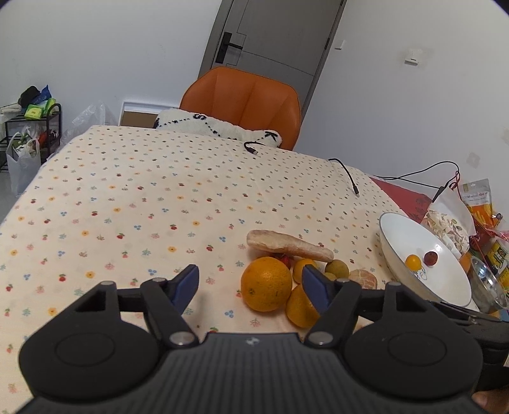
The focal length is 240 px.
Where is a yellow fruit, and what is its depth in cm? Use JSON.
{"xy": [266, 281], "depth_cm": 16.9}
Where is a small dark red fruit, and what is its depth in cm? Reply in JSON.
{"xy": [430, 259], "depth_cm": 31.0}
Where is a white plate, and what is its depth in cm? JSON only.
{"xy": [403, 238], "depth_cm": 34.9}
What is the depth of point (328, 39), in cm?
142.3
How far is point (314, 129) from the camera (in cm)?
166.8
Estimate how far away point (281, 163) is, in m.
0.49
